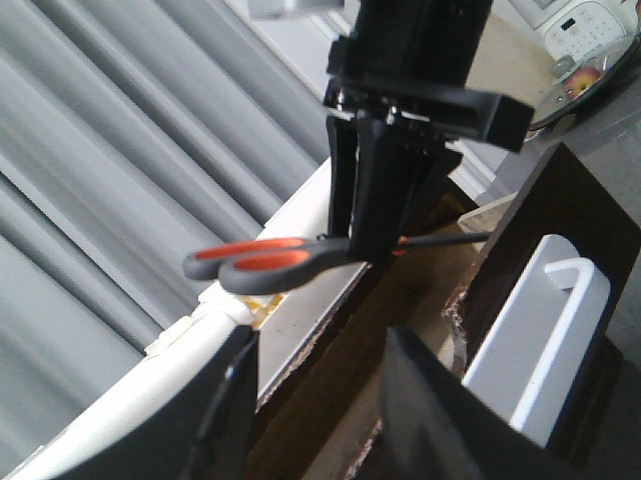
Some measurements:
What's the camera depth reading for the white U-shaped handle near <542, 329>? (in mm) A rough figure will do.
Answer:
Roughly 231 mm from the viewpoint.
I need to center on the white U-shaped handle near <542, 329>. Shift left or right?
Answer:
Hmm, right.
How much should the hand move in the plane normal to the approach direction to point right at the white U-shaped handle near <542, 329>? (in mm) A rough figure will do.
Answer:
Move 105 mm to the right and 57 mm down.
